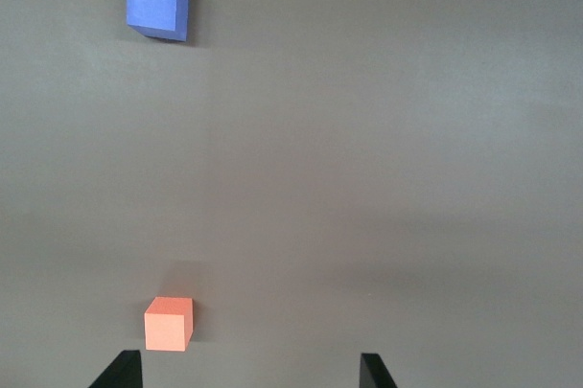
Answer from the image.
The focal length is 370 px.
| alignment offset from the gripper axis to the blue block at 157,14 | Left 5.2 inches, then up 11.0 inches. |
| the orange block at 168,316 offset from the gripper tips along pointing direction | 15.1 inches. |
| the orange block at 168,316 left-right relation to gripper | Left. |
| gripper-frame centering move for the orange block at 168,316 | Left 6.0 inches, then down 4.9 inches. |
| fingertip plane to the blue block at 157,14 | 12.6 inches. |
